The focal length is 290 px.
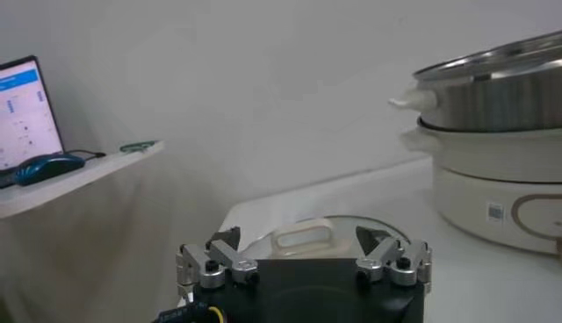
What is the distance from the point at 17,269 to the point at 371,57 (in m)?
1.175

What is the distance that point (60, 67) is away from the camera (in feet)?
2.338

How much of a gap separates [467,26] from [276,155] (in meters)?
0.516

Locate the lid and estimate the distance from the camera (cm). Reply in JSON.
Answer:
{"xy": [306, 238], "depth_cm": 41.1}

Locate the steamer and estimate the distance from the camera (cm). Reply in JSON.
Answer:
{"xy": [492, 175], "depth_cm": 32.2}

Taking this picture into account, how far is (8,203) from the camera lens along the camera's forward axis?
1.029ft

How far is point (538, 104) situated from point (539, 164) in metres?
0.061

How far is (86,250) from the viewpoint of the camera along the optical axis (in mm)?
836

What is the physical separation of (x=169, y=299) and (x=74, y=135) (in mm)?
537

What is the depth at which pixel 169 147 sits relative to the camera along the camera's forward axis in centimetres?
74.4

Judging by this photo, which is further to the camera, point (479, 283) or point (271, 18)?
point (271, 18)

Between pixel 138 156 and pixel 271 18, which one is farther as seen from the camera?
pixel 271 18

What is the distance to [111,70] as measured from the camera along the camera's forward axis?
70.6 cm

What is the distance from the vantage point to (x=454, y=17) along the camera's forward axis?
0.621 m

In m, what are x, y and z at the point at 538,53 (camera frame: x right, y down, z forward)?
(0.230, -0.100, 0.258)

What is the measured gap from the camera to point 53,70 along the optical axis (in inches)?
28.25

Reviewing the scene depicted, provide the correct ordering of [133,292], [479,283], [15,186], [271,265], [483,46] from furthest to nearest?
[133,292] > [483,46] > [15,186] > [479,283] > [271,265]

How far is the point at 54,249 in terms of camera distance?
84.2 centimetres

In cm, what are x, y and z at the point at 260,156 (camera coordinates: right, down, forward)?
(-5.9, -1.9, 73.3)
